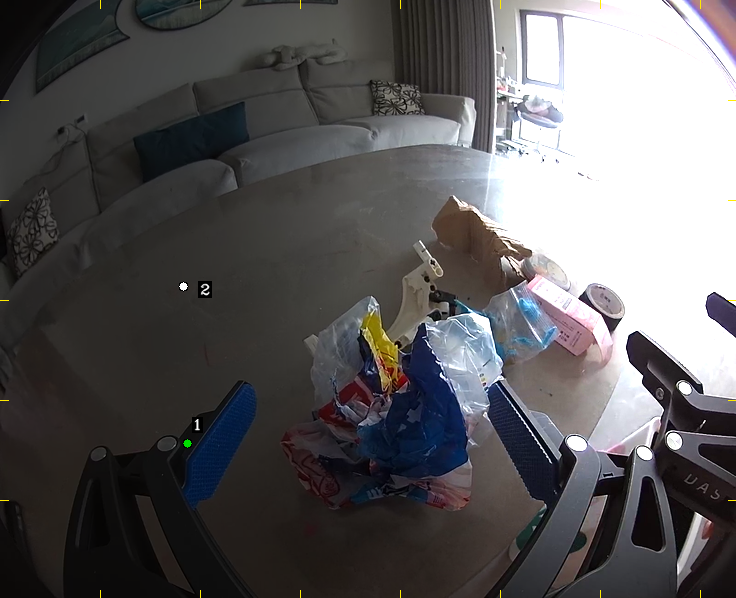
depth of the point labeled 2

Approximately 28.7 centimeters.

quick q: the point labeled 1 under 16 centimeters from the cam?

Yes.

